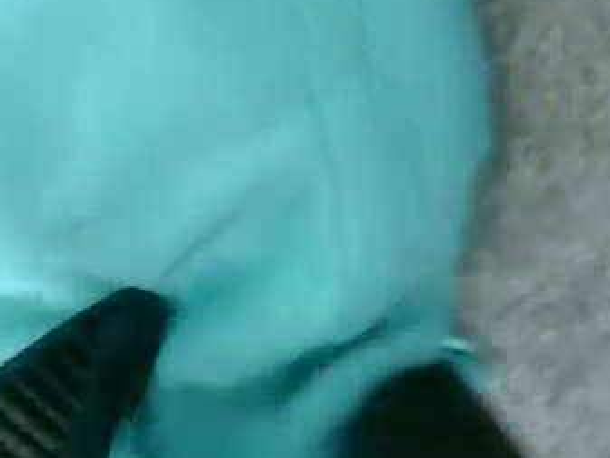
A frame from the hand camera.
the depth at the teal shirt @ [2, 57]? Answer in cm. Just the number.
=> 9.8
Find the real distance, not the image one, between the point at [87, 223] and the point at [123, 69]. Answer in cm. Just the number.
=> 2.3
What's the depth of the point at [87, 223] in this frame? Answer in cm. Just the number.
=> 11.0
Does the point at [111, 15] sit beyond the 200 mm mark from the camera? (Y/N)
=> N
